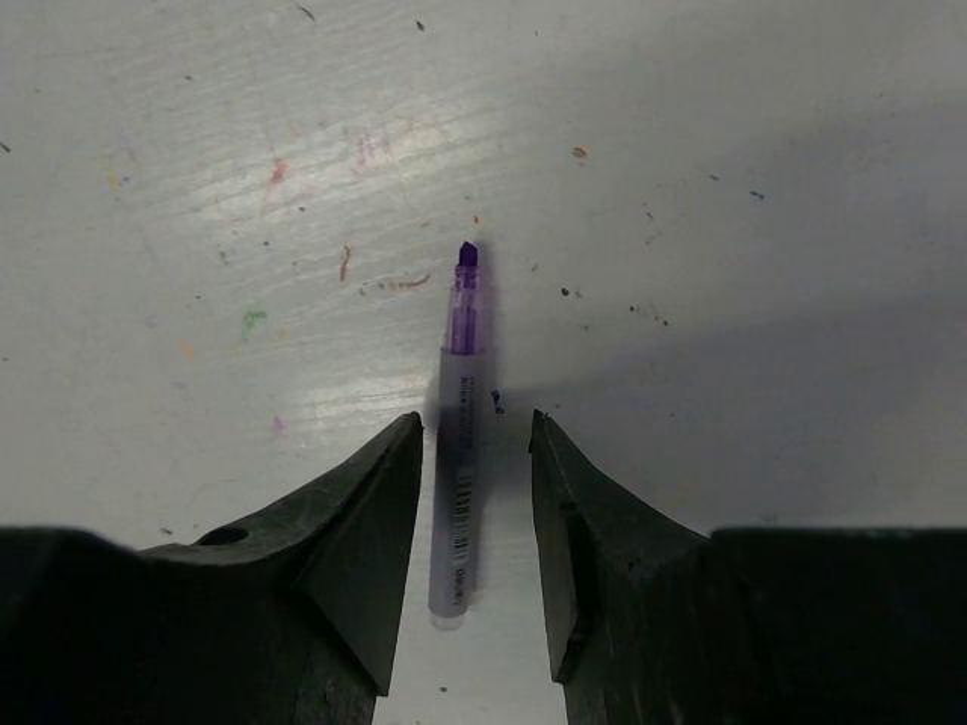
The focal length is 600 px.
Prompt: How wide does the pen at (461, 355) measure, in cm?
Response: 1.1cm

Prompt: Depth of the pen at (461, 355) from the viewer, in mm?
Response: 146mm

